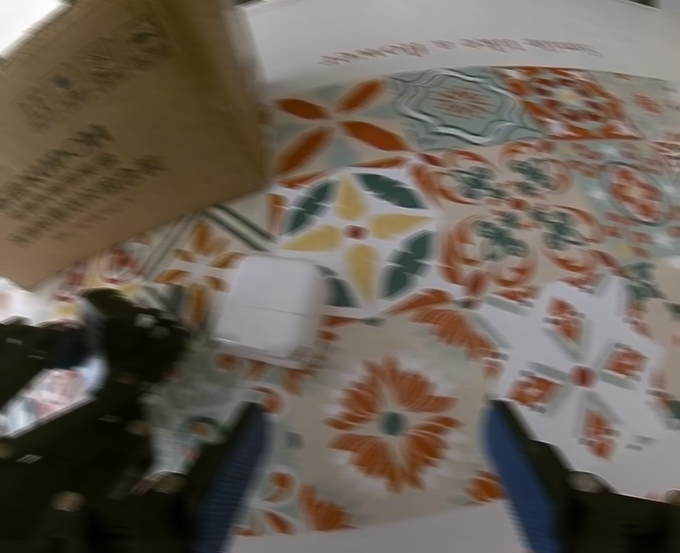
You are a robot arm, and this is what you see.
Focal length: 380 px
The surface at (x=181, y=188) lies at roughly 200 millimetres from the camera.
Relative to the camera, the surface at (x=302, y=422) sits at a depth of 155 millimetres.
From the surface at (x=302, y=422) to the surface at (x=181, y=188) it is 145 millimetres.
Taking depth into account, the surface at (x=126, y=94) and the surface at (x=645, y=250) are 280 millimetres apart.
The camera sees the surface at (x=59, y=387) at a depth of 188 millimetres.
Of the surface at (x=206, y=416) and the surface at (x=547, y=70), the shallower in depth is the surface at (x=206, y=416).
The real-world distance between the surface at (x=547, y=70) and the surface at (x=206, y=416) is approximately 356 millimetres.
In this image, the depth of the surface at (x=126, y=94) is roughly 136 millimetres.
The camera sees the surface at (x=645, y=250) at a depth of 162 millimetres.
